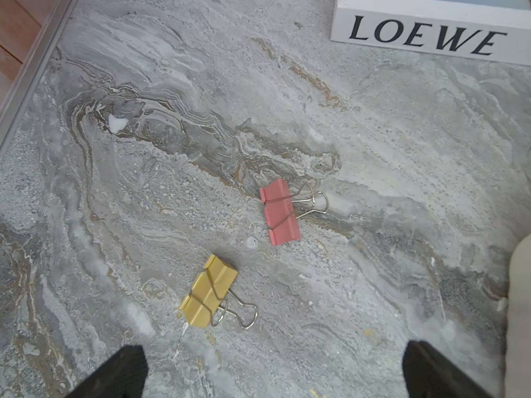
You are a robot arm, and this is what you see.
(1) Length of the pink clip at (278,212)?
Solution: around 5.0 centimetres
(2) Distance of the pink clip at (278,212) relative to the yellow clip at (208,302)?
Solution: around 8.8 centimetres
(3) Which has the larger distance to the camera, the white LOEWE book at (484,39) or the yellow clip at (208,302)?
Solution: the white LOEWE book
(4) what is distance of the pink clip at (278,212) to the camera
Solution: around 23.7 centimetres
